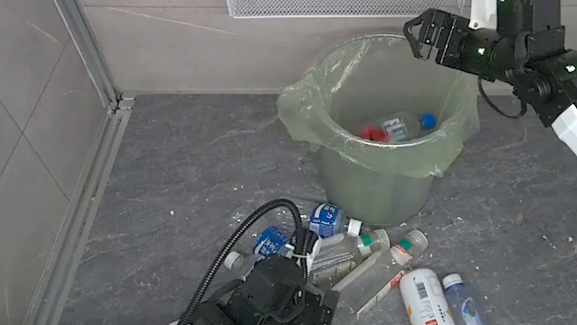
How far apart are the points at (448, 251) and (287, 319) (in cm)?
40.6
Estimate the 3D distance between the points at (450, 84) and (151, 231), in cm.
62.3
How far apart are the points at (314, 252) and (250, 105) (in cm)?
53.2
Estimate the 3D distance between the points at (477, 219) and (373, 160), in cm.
32.1
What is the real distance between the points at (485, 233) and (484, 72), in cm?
44.1
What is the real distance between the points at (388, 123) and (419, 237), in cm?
21.4
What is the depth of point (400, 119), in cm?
95.9
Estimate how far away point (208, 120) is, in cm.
118.2
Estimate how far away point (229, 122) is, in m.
1.175
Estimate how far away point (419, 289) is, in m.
0.857
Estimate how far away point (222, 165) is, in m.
1.102
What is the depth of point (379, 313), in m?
0.899
